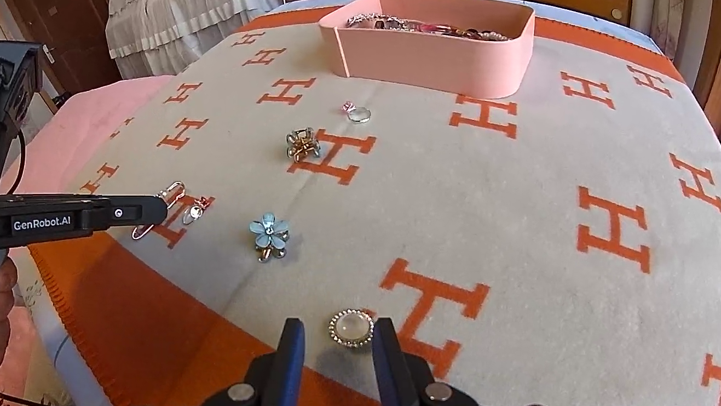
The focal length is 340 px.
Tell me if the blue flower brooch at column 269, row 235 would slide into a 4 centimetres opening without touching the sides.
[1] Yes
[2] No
[1]
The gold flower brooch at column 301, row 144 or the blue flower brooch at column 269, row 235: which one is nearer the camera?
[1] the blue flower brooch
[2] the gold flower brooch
[1]
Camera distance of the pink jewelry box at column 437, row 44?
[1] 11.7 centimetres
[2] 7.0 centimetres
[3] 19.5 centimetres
[3]
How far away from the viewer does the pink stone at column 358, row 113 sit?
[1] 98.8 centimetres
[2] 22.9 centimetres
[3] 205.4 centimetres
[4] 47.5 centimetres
[2]
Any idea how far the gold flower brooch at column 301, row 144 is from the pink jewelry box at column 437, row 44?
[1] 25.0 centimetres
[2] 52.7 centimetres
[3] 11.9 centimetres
[3]
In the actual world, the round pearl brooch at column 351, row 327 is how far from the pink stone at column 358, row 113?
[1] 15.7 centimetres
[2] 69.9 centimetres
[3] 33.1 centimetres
[1]
